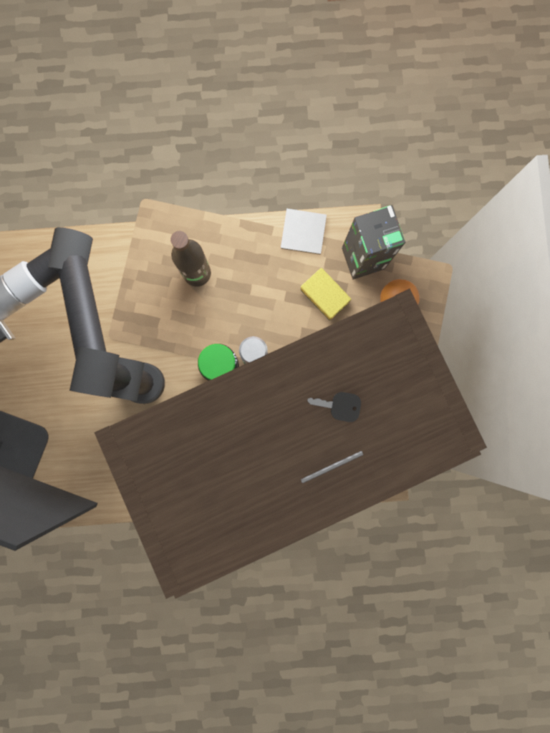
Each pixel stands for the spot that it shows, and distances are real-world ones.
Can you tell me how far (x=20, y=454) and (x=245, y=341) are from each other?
1.728ft

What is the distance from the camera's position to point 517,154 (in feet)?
6.77

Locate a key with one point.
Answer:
[341, 406]

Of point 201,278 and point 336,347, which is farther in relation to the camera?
point 201,278

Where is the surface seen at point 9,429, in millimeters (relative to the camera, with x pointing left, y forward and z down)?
(542, 1157, 128)

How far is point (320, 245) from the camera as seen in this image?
3.904 feet

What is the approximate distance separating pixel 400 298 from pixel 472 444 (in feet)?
0.49

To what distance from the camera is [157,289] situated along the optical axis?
119.0cm

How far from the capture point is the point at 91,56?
208.2 centimetres

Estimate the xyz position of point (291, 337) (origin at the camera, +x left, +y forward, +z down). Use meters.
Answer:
(-0.035, 1.184, -0.061)

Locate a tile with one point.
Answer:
[303,231]

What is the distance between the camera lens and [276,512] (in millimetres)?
512

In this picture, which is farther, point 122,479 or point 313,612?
point 313,612

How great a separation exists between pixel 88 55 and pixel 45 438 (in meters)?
1.60

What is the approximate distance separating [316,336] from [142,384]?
59.9cm

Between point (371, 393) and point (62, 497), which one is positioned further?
point (62, 497)

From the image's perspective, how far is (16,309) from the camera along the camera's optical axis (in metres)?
0.97

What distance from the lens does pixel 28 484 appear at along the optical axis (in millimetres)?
1009

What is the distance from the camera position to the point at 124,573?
193.3 cm
